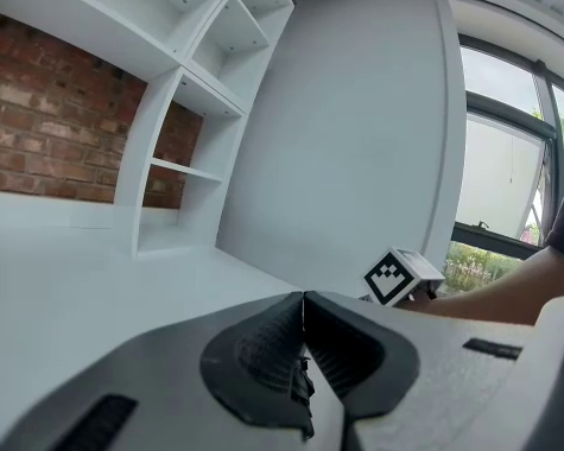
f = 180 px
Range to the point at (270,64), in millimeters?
The camera is 920 mm from the point at (270,64).
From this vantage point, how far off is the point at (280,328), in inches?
The point at (280,328) sits about 3.3 in away.
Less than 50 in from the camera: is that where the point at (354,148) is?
Yes.
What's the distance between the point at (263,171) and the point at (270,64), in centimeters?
Around 76.4 cm, point to point.
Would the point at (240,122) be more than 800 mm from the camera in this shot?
No.
